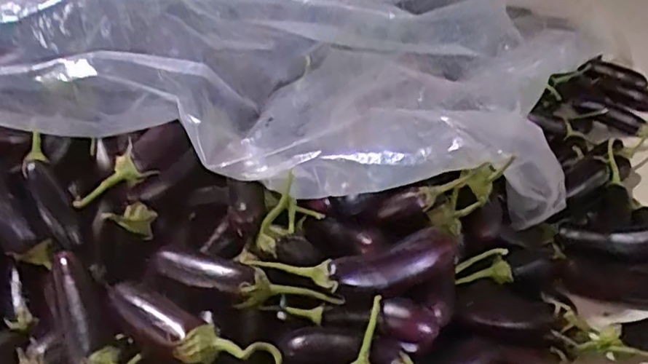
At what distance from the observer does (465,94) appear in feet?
3.409

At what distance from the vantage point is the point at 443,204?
88.5 centimetres

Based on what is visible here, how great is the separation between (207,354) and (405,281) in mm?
271

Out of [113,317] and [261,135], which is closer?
[113,317]

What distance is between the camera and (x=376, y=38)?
115.7 centimetres

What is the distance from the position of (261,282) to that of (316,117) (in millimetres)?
311

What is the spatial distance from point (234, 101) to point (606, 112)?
987 millimetres

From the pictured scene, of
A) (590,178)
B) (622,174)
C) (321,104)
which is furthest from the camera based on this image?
(622,174)

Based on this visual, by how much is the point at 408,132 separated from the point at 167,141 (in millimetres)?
382

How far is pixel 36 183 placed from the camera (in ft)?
2.709

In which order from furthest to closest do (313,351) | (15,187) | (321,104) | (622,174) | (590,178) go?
(622,174) → (590,178) → (321,104) → (15,187) → (313,351)

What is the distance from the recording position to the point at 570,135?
1309 millimetres

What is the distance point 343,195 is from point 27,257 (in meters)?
0.477

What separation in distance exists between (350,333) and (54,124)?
54.5cm

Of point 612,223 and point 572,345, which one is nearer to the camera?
point 572,345

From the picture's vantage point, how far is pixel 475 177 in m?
0.869

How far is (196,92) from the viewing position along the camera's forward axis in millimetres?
822

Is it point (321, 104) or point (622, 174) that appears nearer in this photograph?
point (321, 104)

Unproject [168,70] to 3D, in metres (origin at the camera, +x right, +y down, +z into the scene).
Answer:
(-0.231, -0.165, 0.864)

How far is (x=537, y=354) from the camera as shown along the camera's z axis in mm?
804

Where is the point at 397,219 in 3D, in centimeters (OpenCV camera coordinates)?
(11.5, 5.9, 90.6)

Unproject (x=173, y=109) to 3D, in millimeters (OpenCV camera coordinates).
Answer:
(-224, -108, 865)

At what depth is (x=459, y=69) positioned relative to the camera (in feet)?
4.254
